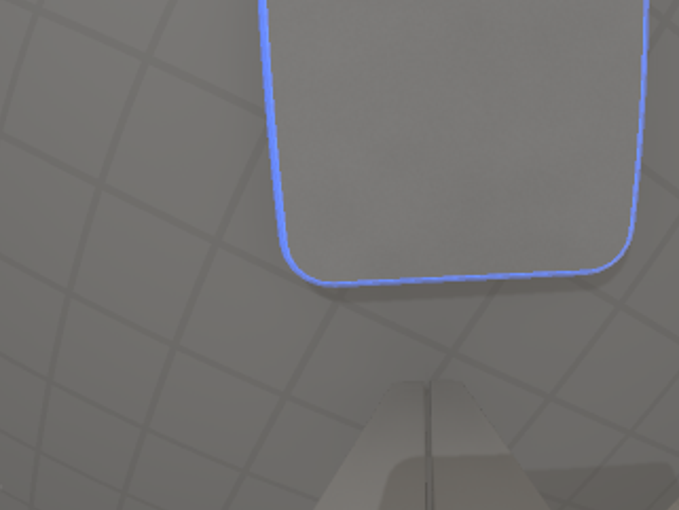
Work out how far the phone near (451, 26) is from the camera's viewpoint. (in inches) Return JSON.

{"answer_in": 3.9}

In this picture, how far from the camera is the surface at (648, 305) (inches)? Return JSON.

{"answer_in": 5.0}

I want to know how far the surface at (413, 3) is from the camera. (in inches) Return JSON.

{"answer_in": 3.9}

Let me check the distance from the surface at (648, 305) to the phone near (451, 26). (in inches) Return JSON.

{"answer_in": 3.3}

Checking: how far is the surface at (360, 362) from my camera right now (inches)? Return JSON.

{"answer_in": 5.4}

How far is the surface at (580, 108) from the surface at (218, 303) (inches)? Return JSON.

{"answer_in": 3.6}

